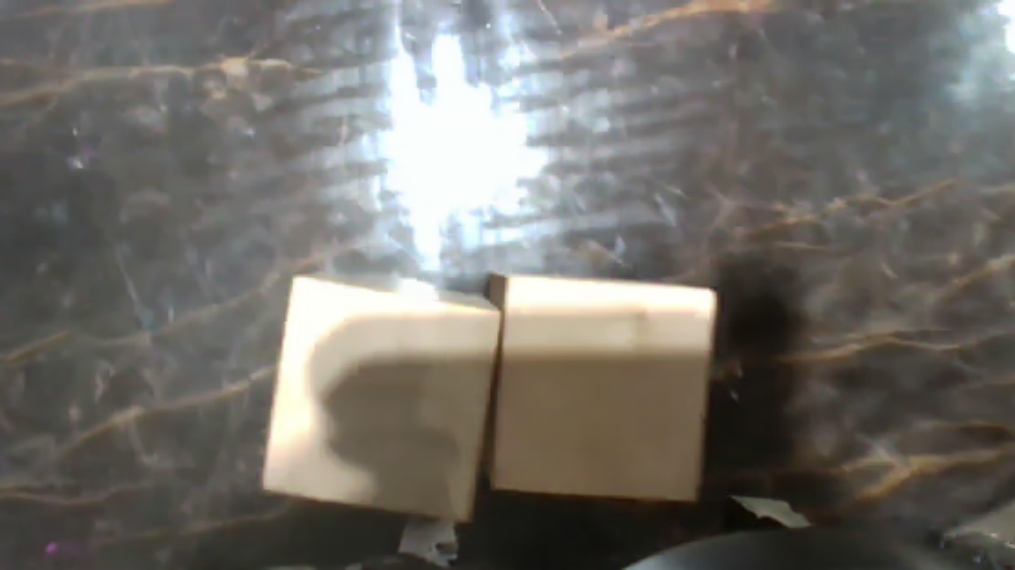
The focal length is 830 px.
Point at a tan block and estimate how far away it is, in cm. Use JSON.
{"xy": [388, 349], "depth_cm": 18.5}
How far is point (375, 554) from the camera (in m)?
0.240
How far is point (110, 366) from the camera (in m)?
0.233
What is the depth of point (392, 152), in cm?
23.0
